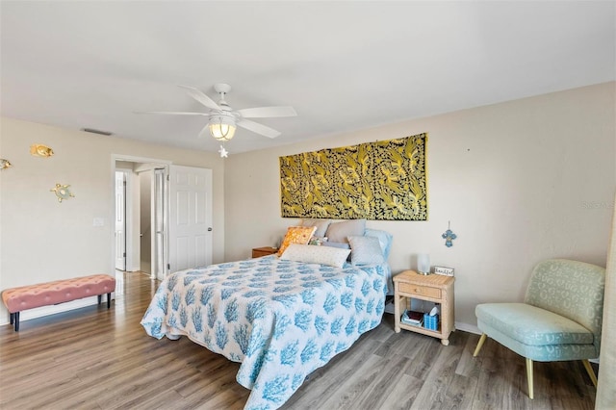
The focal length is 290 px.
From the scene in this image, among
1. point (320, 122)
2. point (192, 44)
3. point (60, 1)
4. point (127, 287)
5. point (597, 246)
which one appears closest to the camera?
point (60, 1)

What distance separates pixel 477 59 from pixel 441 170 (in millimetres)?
1372

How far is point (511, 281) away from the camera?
2.81m

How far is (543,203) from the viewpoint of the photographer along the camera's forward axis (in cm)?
266

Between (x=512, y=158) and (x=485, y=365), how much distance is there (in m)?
1.93

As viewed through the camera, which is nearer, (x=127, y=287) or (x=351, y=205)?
(x=351, y=205)

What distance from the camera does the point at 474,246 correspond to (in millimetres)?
3010

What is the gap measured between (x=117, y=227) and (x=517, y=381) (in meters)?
7.00

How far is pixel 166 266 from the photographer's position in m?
4.86

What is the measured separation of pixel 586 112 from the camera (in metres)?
2.49

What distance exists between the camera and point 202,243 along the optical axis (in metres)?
5.40

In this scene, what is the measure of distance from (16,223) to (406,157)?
4.77 m

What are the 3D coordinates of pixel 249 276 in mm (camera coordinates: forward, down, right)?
(2707, 681, -553)

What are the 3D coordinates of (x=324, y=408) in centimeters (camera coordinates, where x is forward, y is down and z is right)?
(191, 136, 11)

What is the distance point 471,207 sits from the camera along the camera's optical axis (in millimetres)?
3033

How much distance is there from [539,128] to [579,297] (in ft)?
5.01

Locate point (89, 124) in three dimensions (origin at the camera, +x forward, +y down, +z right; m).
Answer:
(3.60, -1.01, -2.76)

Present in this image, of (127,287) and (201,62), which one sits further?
(127,287)

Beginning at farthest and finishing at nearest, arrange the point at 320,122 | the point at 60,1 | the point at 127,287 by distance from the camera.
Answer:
1. the point at 127,287
2. the point at 320,122
3. the point at 60,1

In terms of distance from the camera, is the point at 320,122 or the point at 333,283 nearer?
the point at 333,283

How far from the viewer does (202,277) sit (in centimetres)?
264

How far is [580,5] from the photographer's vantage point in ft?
4.96

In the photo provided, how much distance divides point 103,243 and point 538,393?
5.14 meters
